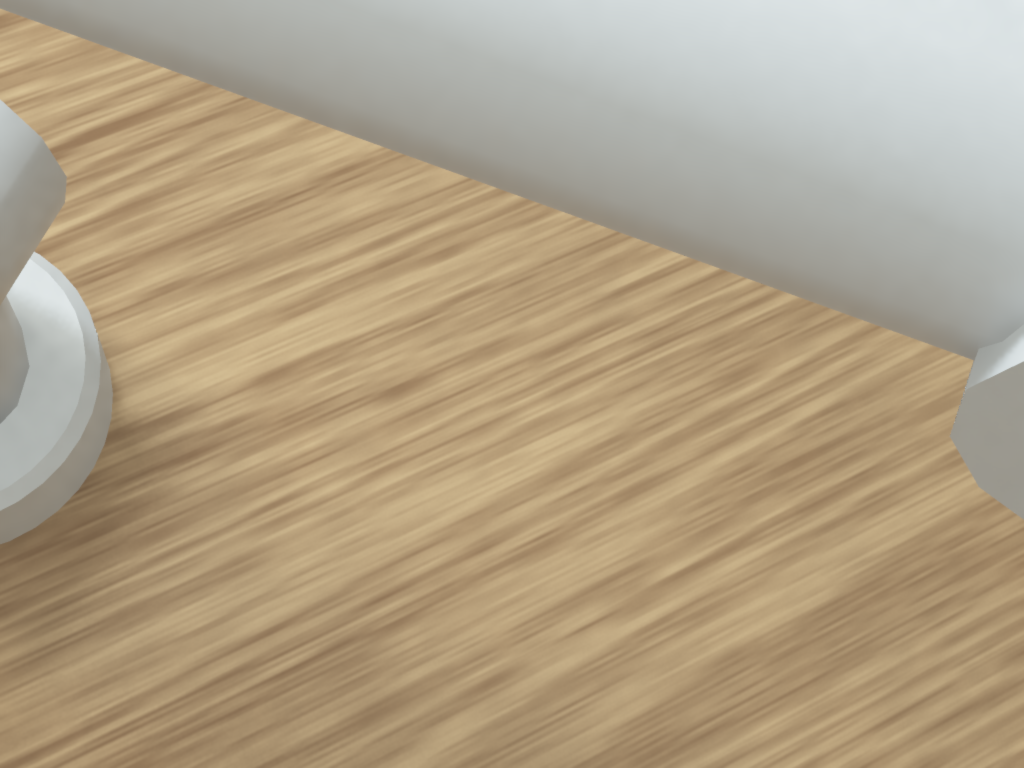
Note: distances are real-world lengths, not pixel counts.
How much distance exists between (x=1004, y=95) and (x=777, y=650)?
30.2 centimetres

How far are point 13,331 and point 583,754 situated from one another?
215 mm

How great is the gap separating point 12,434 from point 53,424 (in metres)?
0.012

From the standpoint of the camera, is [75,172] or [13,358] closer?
[13,358]

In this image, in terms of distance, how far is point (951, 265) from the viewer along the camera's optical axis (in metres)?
0.219

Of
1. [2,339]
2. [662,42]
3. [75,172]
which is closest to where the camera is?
[662,42]

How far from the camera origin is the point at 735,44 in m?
0.206

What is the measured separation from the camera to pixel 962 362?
20.92 inches

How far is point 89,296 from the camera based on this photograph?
505 millimetres

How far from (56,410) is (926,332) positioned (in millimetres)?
297

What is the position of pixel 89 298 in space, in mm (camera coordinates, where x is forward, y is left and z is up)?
(505, 143, 29)

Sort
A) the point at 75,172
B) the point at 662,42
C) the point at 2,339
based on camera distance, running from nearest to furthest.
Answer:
the point at 662,42
the point at 2,339
the point at 75,172

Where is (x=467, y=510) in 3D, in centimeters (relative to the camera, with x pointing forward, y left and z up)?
(49.1, 1.5, -4.2)

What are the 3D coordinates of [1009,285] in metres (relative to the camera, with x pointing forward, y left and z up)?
(0.220, -0.073, 0.014)

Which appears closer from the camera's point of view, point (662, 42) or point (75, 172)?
point (662, 42)

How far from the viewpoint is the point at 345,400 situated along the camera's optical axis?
50.1cm

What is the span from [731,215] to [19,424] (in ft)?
0.967

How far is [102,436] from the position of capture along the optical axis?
1.564 feet

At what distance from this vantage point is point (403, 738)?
18.14 inches

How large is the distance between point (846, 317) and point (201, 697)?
10.13 inches

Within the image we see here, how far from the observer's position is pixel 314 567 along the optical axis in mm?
478

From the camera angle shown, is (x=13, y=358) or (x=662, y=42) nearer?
(x=662, y=42)

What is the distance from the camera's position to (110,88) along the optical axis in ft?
1.760
